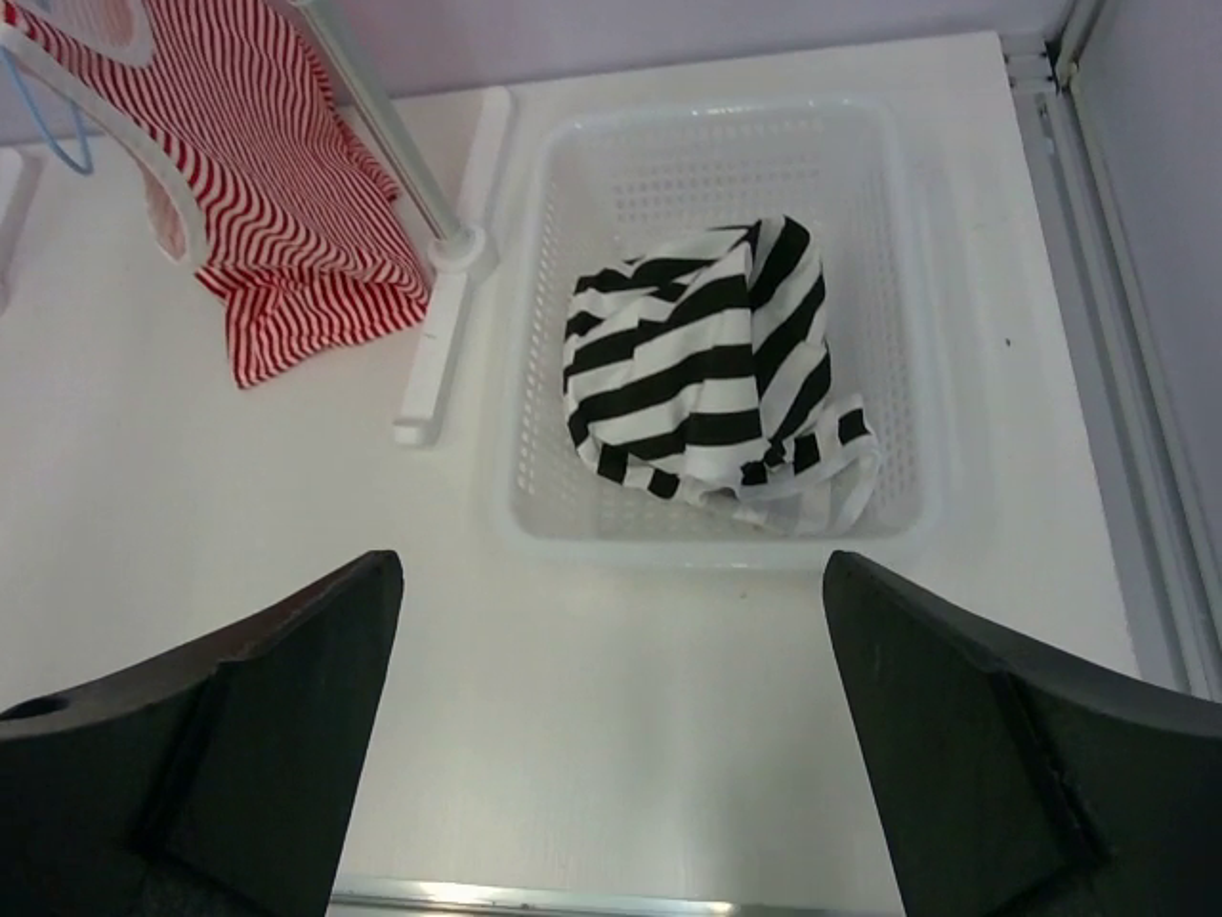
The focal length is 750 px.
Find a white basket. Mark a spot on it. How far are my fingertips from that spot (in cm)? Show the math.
Where the fingertips would meet: pixel (609, 564), depth ~ 14.9 cm
White basket: pixel (631, 180), depth ~ 59.4 cm
Forward = object depth - fingertip depth = 59.4 - 14.9 = 44.5 cm
Right of the fingertips ~ 1.2 cm
Down from the fingertips ~ -24.7 cm
Distance = sqrt(forward**2 + right**2 + down**2) = sqrt(44.5**2 + 1.2**2 + (-24.7)**2) = 50.9 cm
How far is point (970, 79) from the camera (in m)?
0.645
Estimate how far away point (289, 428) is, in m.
0.626
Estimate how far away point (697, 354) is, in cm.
45.0
